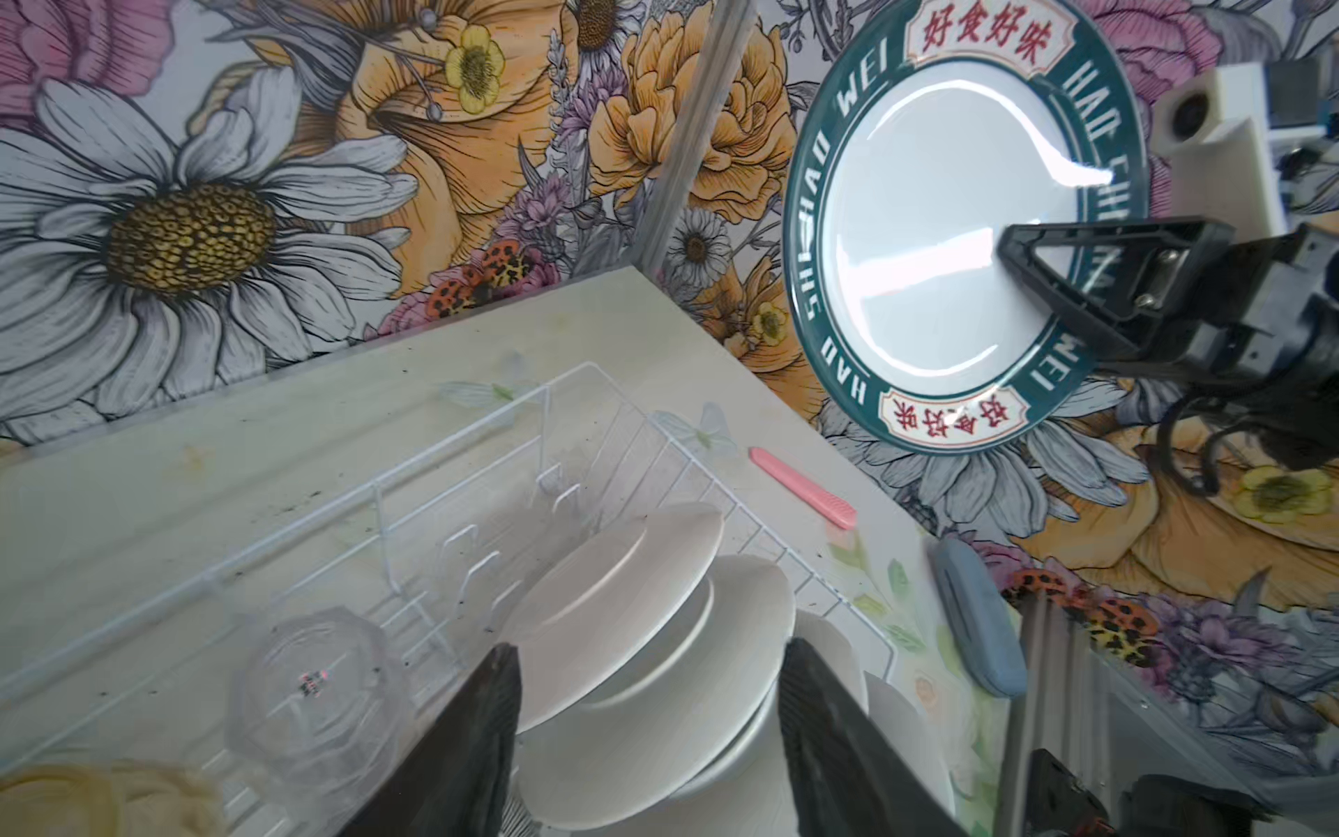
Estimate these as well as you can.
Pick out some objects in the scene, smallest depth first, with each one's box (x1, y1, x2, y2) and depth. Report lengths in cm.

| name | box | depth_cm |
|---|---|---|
| clear glass | [226, 607, 410, 820] | 22.4 |
| white wire dish rack | [0, 363, 895, 837] | 39.3 |
| blue-gray plastic object | [931, 538, 1027, 698] | 48.6 |
| pink marker | [749, 447, 857, 530] | 56.1 |

